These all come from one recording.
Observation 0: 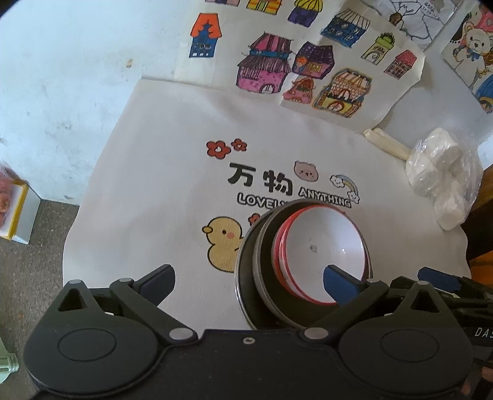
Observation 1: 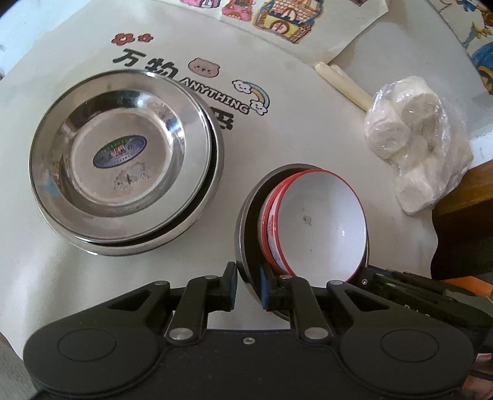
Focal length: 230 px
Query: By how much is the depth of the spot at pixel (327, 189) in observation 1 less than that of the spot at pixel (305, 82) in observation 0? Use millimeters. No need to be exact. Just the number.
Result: 151
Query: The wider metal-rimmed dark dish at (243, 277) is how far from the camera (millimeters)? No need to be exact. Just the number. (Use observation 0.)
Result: 197
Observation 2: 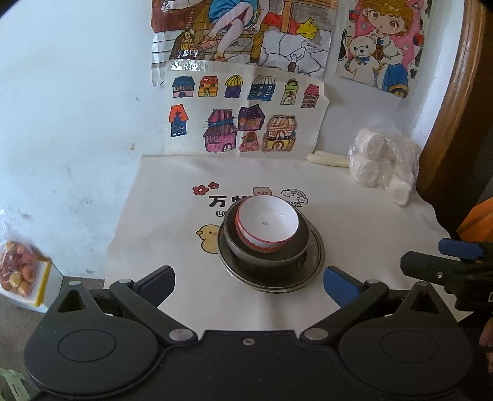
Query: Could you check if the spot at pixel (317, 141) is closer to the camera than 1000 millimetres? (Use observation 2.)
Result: Yes
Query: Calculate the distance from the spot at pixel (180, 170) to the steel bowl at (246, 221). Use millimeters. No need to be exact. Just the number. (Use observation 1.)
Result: 77
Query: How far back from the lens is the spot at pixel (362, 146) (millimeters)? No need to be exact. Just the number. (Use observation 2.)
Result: 494
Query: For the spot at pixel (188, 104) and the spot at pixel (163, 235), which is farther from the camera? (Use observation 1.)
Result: spot at pixel (188, 104)
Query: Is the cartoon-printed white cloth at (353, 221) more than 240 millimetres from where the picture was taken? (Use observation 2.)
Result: Yes
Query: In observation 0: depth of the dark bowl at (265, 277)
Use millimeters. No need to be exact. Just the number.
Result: 179
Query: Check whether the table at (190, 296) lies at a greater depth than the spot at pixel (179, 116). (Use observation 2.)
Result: No
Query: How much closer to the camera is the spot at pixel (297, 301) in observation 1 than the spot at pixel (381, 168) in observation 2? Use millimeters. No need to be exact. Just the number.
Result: 427
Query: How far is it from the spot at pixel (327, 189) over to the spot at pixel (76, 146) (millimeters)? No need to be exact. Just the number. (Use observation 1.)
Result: 218
